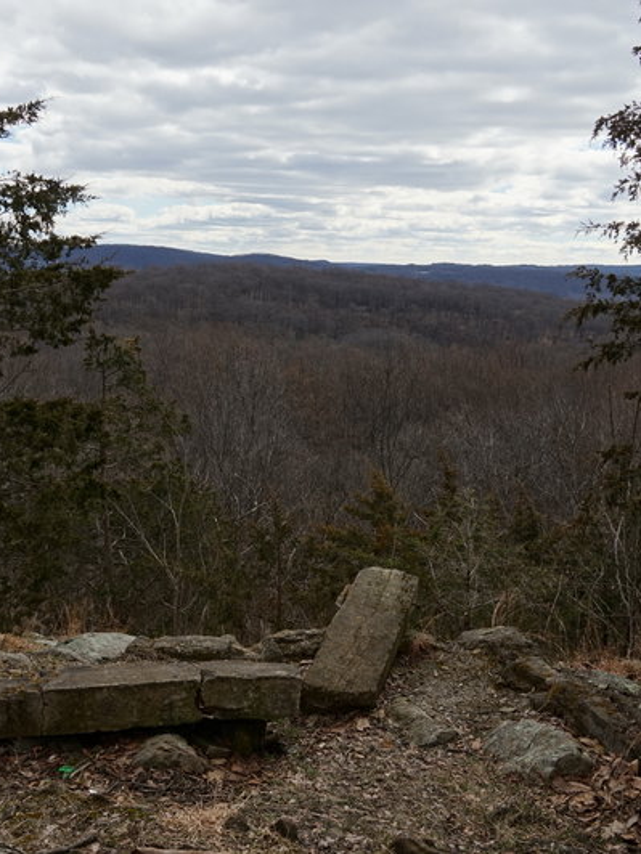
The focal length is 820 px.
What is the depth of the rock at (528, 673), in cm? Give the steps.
Edge pixels: (503, 669), (559, 676)
Physical span ≈ 37.3 cm
Span in the image = √((559 − 503)² + (676 − 669)²) = 56 px
Depth = focal length × physical span / span in the image = 820 × 37.3 / 56 = 546.2 cm
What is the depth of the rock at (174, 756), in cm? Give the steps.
Edge pixels: (132, 755), (207, 763)
Physical span ≈ 36.7 cm
Span in the image = √((207 − 132)² + (763 − 755)²) = 75 px
Depth = focal length × physical span / span in the image = 820 × 36.7 / 75 = 401.3 cm
